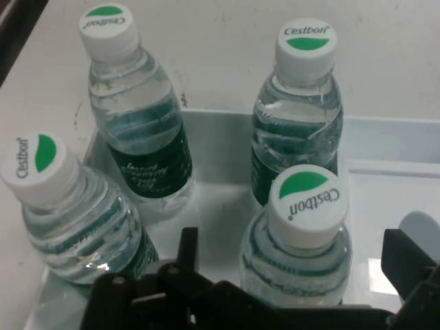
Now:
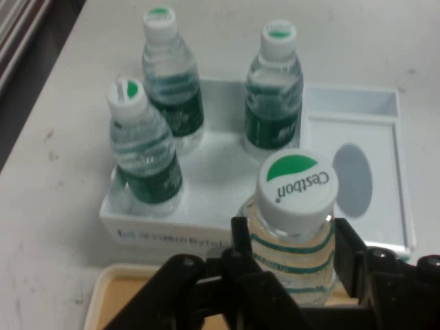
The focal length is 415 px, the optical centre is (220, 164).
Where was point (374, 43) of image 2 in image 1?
[418, 52]
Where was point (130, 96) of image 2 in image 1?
[41, 166]
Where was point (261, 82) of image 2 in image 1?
[277, 118]
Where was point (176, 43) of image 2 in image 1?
[139, 61]
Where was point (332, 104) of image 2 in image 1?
[379, 141]
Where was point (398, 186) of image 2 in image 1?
out of view
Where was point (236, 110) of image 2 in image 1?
[238, 151]
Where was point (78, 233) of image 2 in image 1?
out of view
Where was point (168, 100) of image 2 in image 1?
[133, 149]
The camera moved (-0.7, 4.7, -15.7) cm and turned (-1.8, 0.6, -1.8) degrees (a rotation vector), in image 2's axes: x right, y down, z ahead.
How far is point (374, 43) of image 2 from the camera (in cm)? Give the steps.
Match in image 1: (418, 52)
Lens distortion: small
Corrected for the turn = (418, 52) rotated by (1.8, -0.6, 1.8) degrees = (418, 45)
Shift in x = 418 - 374 = 44 px
Pixels from centre = 418 - 220 = 198 px
Depth = (focal length * move right - pixels from centre * move ahead) / shift = (415 * (-0.7) - 198 * (-15.7)) / 44 = (-290.5 - (-3108.6)) / 44 = 2818.1 / 44 = 64.0 cm
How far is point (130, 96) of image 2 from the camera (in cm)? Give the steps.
Match in image 1: (41, 166)
Lens distortion: small
Corrected for the turn = (41, 166) rotated by (1.8, -0.6, 1.8) degrees = (36, 147)
Shift in x = 36 - 130 = -94 px
Pixels from centre = 36 - 220 = -184 px
Depth = (focal length * move right - pixels from centre * move ahead) / shift = (415 * (-0.7) - (-184) * (-15.7)) / (-94) = (-290.5 - 2888.8) / (-94) = -3179.3 / (-94) = 33.8 cm
